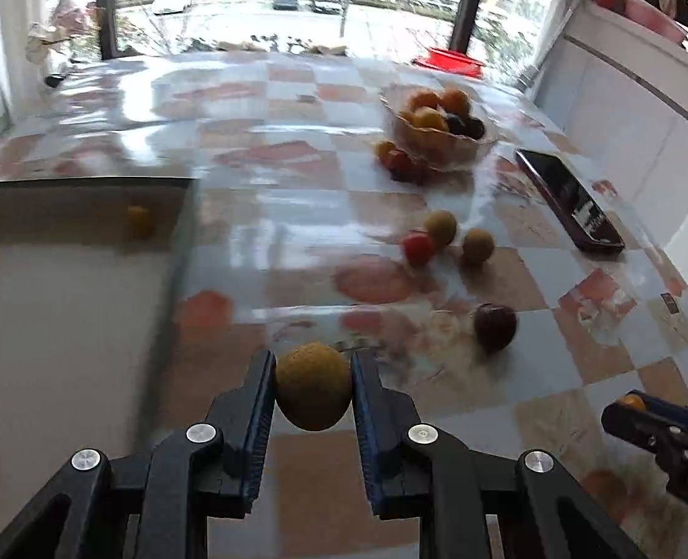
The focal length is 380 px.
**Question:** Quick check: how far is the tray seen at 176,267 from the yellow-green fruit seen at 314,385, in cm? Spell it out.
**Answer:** twelve centimetres

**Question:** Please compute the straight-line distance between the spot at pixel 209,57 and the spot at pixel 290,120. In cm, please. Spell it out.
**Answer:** twenty-six centimetres

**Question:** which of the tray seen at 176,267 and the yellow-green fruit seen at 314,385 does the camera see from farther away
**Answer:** the tray

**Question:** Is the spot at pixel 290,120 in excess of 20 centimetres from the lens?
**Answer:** yes

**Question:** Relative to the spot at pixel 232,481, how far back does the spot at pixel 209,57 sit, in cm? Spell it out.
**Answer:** forty-two centimetres

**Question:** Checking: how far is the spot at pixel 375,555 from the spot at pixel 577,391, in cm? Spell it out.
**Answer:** sixteen centimetres

